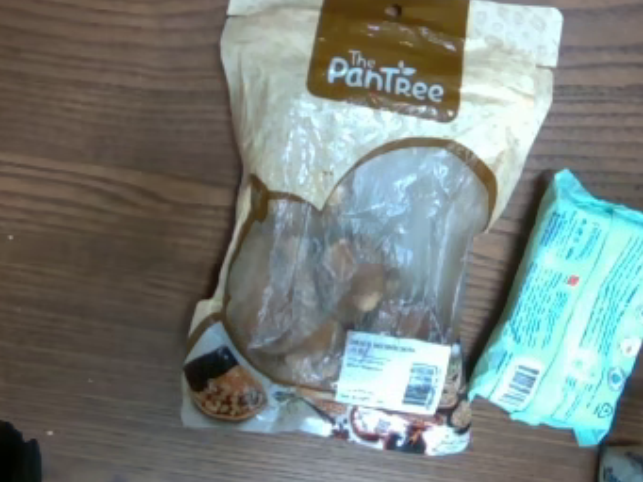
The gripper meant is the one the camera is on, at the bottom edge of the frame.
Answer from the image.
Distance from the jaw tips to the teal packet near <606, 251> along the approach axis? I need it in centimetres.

Approximately 19.0 centimetres.

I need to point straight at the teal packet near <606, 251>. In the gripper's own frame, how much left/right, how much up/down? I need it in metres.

Right 0.134 metres and down 0.060 metres.

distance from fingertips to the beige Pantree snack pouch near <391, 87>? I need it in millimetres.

Approximately 214 millimetres.

